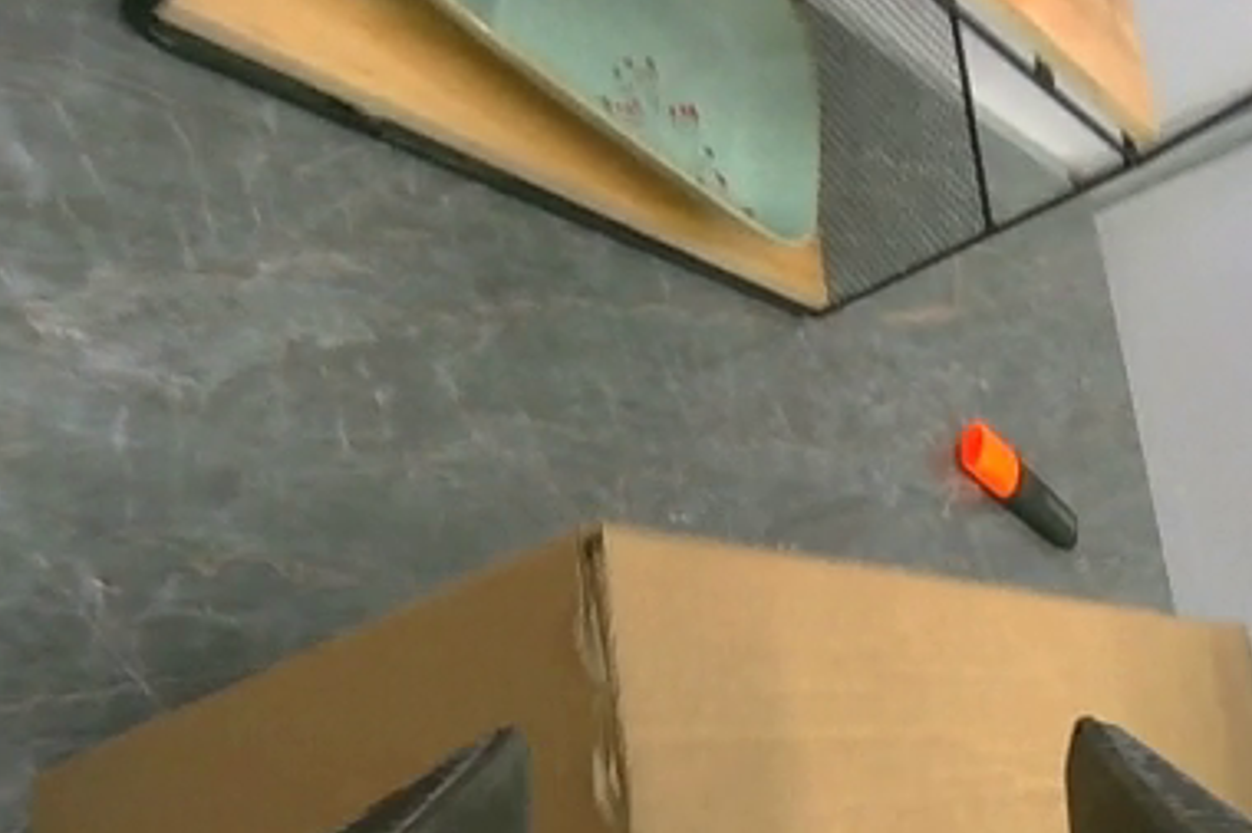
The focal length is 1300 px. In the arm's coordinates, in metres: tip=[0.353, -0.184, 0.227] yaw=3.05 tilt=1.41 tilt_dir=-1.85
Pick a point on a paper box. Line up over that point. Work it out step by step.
Paper box: at (795, 752)
Spot straight below the gripper: (607, 807)
Gap right in the image ≈ 0.036 m
Gap up in the image ≈ 0.016 m
Image right, in the arm's axes = (cos(yaw), sin(yaw)) = (cos(3.05), sin(3.05)) = (-0.996, 0.091)
Image up, in the arm's axes = (-sin(yaw), cos(yaw)) = (-0.091, -0.996)
Move = gap right × image right + gap up × image up = 0.036 × (-0.996, 0.091) + 0.016 × (-0.091, -0.996) = (-0.037, -0.013) m
Goal = tip + move = (0.353, -0.184) + (-0.037, -0.013) = (0.316, -0.197) m
Distance to move = √((-0.037)² + (-0.013)²) = 0.039 m
Lined up before moving (within 0.02 m)? 0.039 ≥ 0.02, so no
